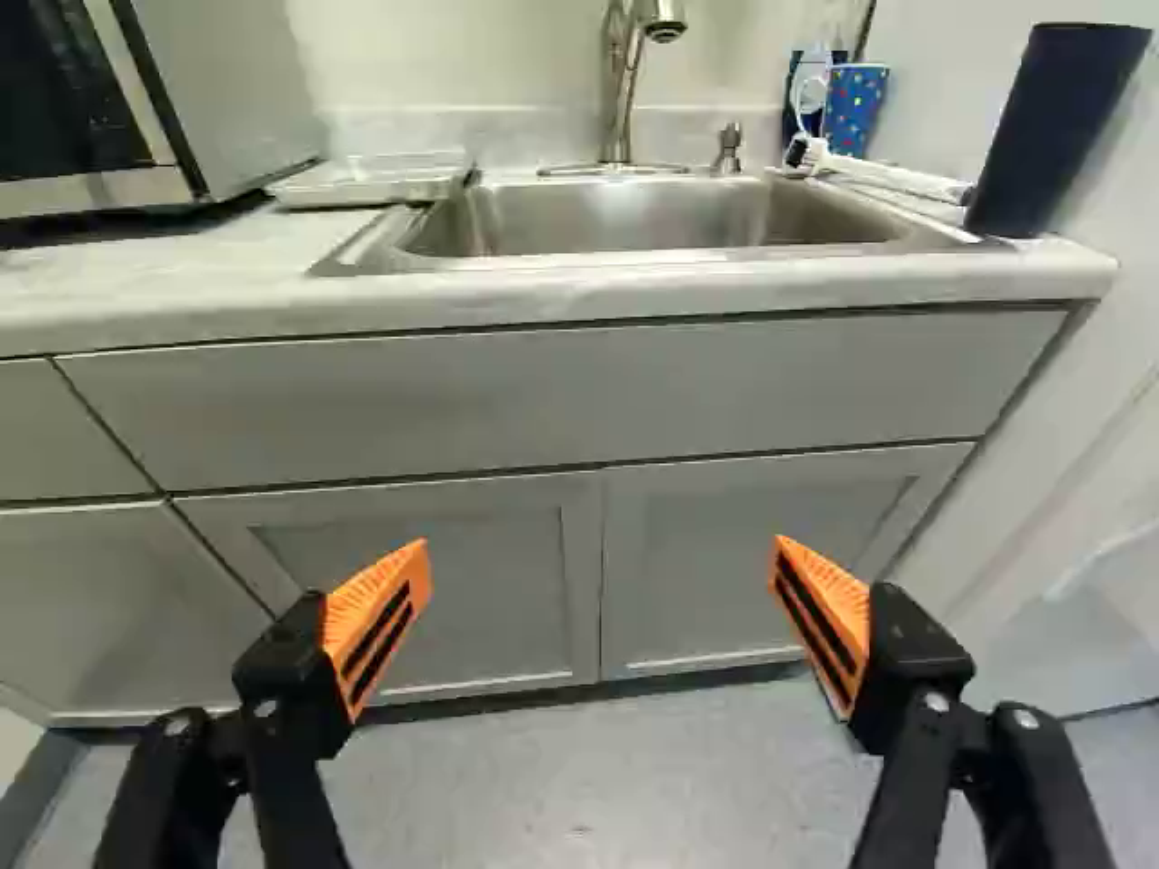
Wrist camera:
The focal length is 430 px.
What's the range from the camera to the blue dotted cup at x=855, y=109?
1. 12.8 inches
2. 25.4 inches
2
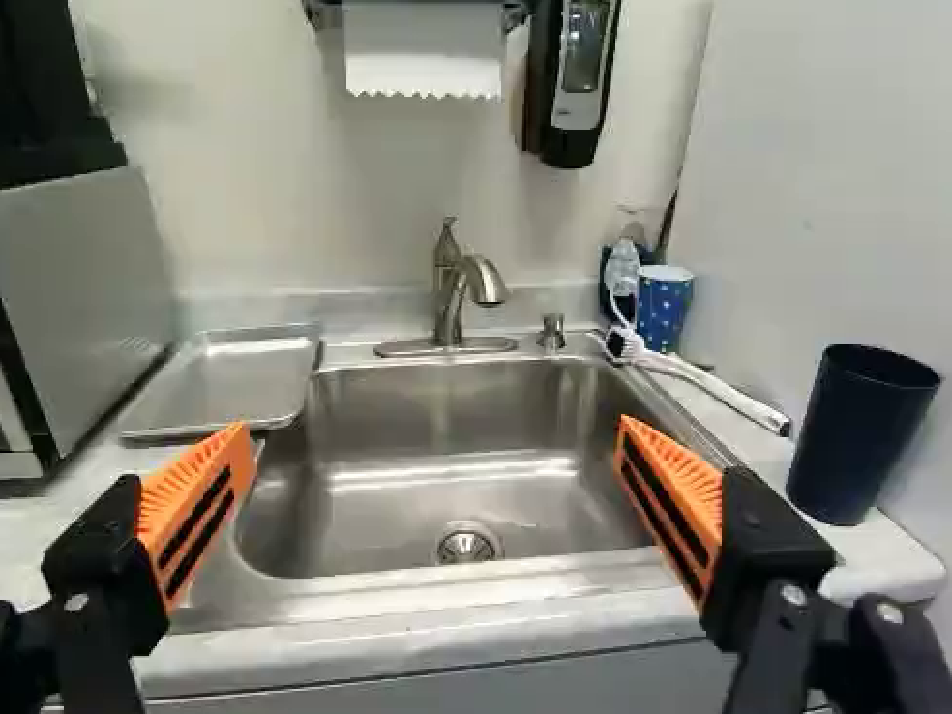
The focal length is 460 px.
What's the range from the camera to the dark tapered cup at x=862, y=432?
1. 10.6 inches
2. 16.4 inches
2
